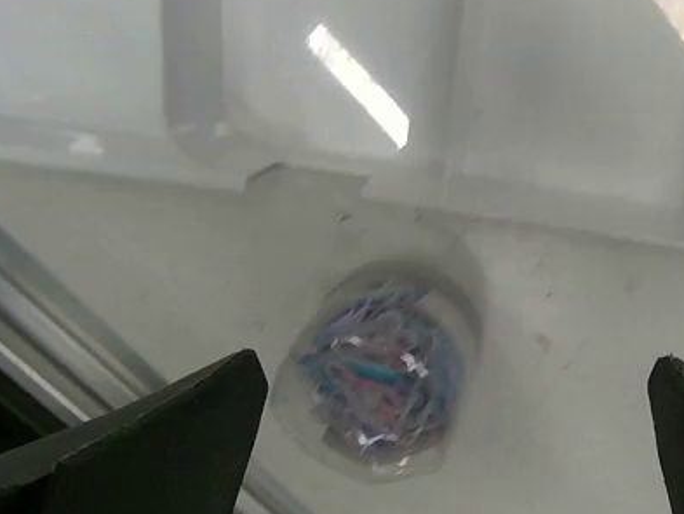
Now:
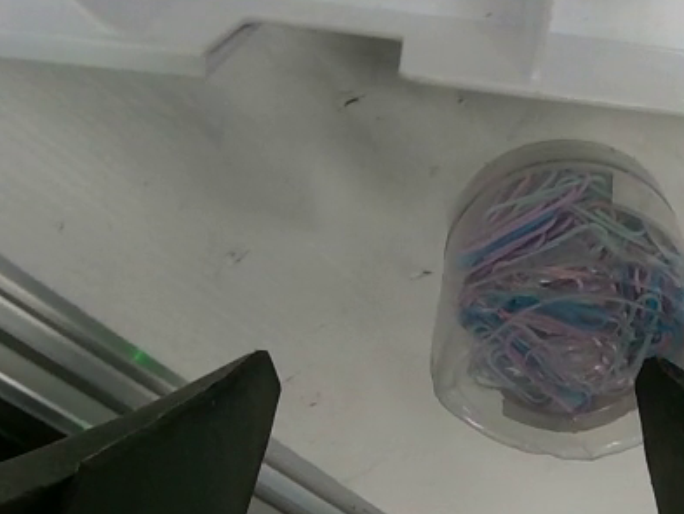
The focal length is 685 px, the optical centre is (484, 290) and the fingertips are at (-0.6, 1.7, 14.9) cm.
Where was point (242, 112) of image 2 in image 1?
[274, 223]
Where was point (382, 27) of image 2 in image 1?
[359, 169]
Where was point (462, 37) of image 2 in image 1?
[409, 177]
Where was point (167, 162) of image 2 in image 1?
[221, 255]
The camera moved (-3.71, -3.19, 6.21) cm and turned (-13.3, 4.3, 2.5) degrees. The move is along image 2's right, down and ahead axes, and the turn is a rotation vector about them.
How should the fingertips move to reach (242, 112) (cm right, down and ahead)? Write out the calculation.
Match in image 1: (274, 223)
Lens distortion: small
With the camera's turn undone = (274, 223) rotated by (13.3, -4.3, -2.5) degrees = (197, 63)
Shift in y = 63 - 112 = -49 px
Pixels from centre = 63 - 290 = -227 px
Depth = (focal length · move down - pixels from centre · move ahead) / shift = (685 · (-3.19) - (-227) · 6.21) / (-49) = (-2185.15 - (-1409.67)) / (-49) = -775.48 / (-49) = 15.8 cm
Right of the camera = (x - centre x) · depth / focal length = (242 - 484) · 15.8 / 685 = -5.6 cm
Down from the camera = (y - centre y) · depth / focal length = (112 - 290) · 15.8 / 685 = -4.1 cm
Offset = (right, down, depth) - fingertips = (-5.6, -4.1, 15.8) - (-0.6, 1.7, 14.9) = (-5.0, -5.8, 0.9) cm
Would closing now pinch that exact spot? no
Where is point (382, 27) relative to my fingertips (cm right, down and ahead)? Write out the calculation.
Match in image 1: (359, 169)
Lens distortion: small
With the camera's turn undone = (359, 169) rotated by (13.3, -4.3, -2.5) degrees = (284, -2)
Shift in x = 284 - 382 = -98 px
Pixels from centre = 284 - 484 = -200 px
Depth = (focal length · move right - pixels from centre · move ahead) / shift = (685 · (-3.71) - (-200) · 6.21) / (-98) = (-2541.35 - (-1242)) / (-98) = -1299.35 / (-98) = 13.3 cm
Right of the camera = (x - centre x) · depth / focal length = (382 - 484) · 13.3 / 685 = -2.0 cm
Down from the camera = (y - centre y) · depth / focal length = (27 - 290) · 13.3 / 685 = -5.1 cm
Offset = (right, down, depth) - fingertips = (-2.0, -5.1, 13.3) - (-0.6, 1.7, 14.9) = (-1.4, -6.8, -1.6) cm
Would closing now pinch that exact spot? no
